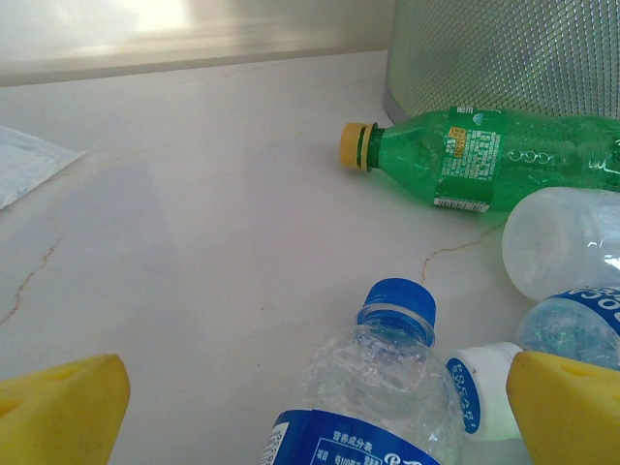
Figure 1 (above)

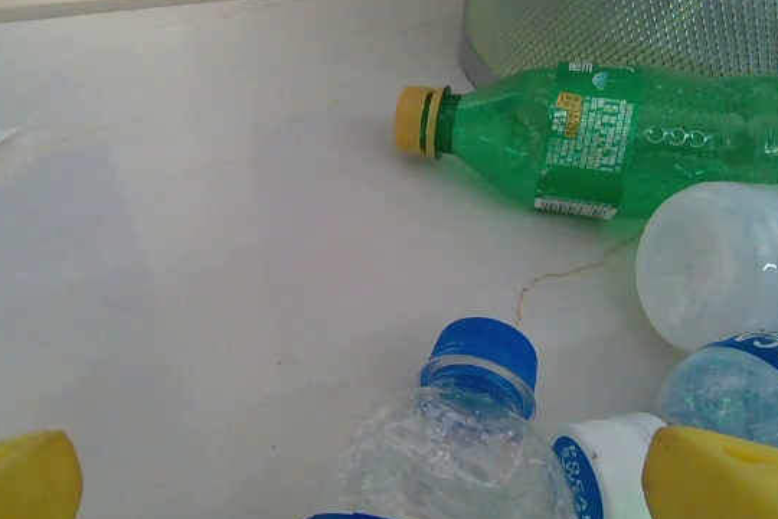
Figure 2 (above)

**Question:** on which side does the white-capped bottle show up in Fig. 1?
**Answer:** Right.

